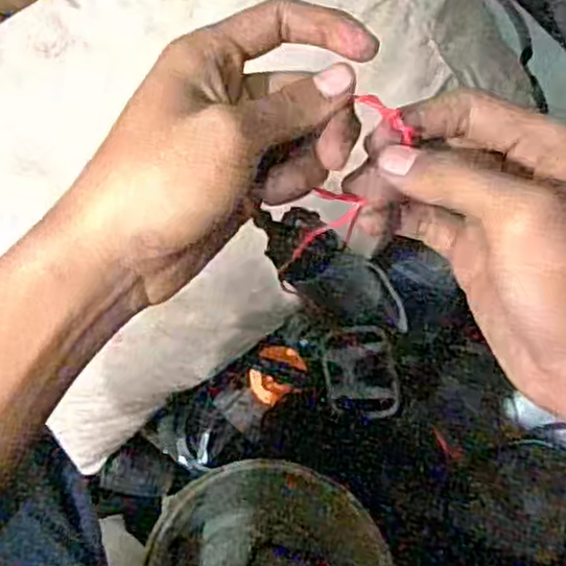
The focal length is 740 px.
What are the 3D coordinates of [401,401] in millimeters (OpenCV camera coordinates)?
(114, 114, 743)

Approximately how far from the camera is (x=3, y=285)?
0.261m

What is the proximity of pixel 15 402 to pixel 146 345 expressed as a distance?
0.348 m

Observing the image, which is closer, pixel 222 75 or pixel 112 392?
pixel 222 75

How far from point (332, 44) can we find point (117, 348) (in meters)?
0.382

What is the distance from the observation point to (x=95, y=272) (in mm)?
263

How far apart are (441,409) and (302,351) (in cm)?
14.4

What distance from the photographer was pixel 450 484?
71.8 cm

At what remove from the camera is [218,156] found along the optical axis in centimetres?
25.2

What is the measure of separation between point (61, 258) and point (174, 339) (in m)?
0.373

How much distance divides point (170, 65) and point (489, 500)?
561 mm

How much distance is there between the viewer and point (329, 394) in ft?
2.475

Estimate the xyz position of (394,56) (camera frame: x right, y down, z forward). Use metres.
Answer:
(0.088, -0.180, 0.582)

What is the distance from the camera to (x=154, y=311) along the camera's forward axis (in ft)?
1.977

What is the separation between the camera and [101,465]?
0.689 m

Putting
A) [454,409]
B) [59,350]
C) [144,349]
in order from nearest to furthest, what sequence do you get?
[59,350] < [144,349] < [454,409]

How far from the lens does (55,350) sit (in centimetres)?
27.2

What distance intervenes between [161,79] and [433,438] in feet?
1.785

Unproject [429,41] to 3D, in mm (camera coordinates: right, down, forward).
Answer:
(121, -200, 602)

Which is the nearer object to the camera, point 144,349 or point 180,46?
point 180,46

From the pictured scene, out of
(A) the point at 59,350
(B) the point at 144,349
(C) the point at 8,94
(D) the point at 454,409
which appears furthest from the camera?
(D) the point at 454,409

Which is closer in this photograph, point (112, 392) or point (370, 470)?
point (112, 392)

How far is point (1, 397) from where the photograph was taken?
265 millimetres
